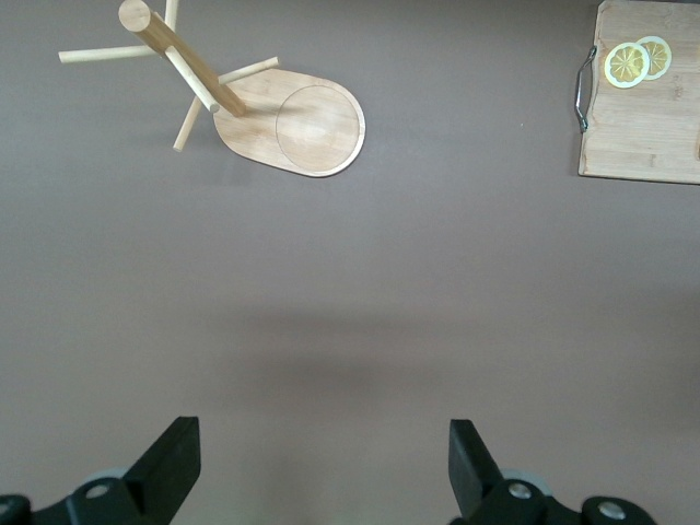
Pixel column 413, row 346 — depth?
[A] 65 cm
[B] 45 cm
A
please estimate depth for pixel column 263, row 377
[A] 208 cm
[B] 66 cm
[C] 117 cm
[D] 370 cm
B
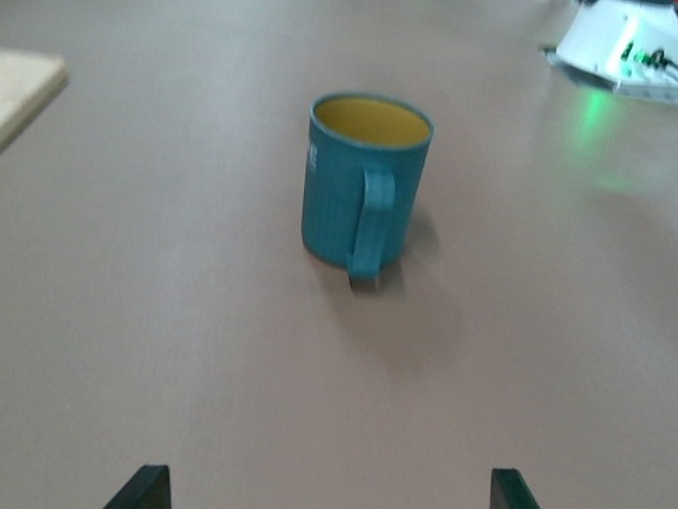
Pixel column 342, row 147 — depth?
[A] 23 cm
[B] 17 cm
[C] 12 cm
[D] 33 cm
D
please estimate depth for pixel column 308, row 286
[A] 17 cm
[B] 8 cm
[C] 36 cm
C
